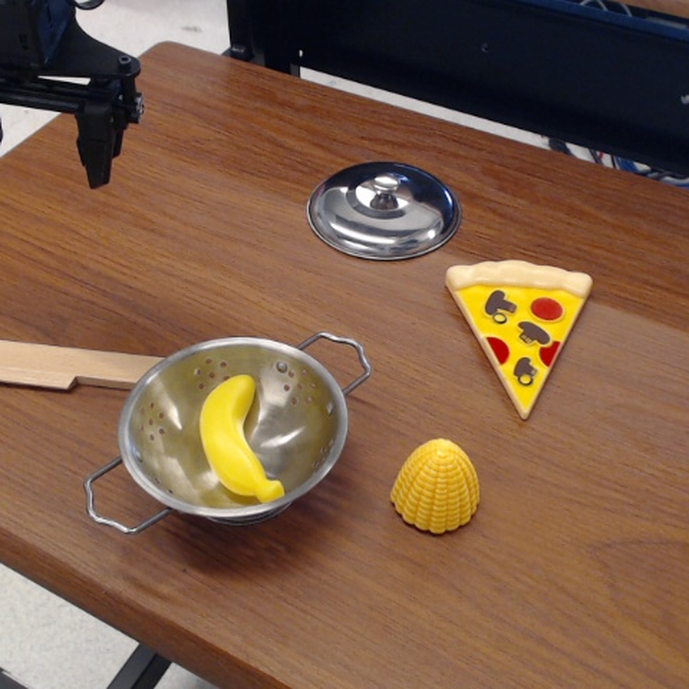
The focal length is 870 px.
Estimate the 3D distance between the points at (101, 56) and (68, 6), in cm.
3.0
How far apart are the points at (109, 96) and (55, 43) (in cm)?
3.1
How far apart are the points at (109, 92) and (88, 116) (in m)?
0.014
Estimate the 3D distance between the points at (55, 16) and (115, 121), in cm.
4.9
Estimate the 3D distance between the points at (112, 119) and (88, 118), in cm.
1.1
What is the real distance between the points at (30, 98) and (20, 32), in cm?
4.1
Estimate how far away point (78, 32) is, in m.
0.384
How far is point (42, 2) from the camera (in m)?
0.351
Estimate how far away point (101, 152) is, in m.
0.399
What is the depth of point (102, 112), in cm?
38.0
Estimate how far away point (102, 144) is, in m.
0.394
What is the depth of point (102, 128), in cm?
38.6
